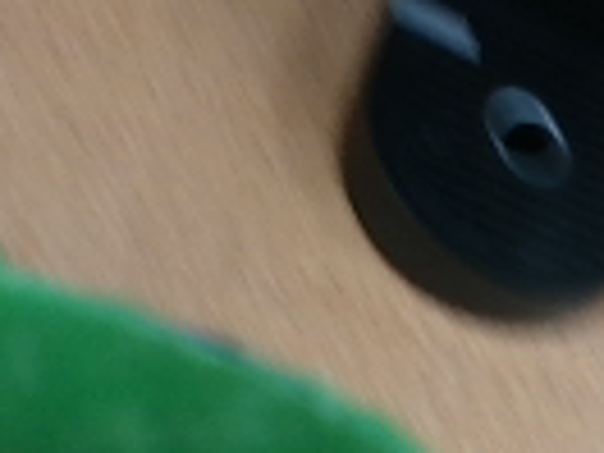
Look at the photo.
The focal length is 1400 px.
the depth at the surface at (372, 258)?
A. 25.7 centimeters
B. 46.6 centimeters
B.
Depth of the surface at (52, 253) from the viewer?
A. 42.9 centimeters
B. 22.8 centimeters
A.
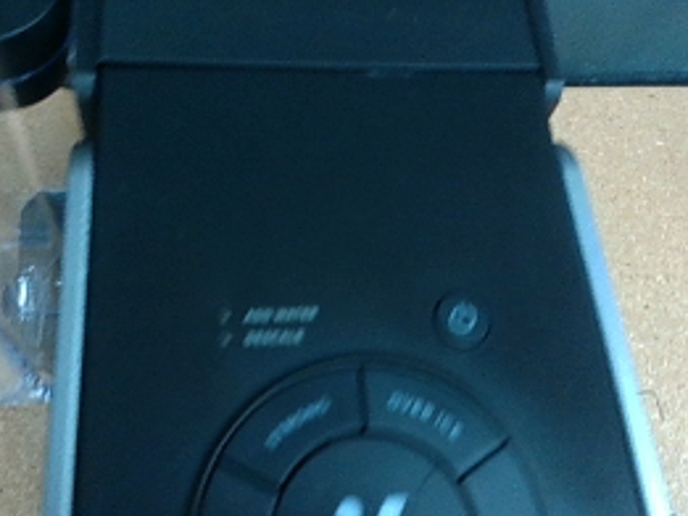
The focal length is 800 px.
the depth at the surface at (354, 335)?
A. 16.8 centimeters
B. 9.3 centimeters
A.
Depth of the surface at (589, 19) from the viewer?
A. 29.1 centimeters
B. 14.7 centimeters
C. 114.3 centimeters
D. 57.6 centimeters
D.
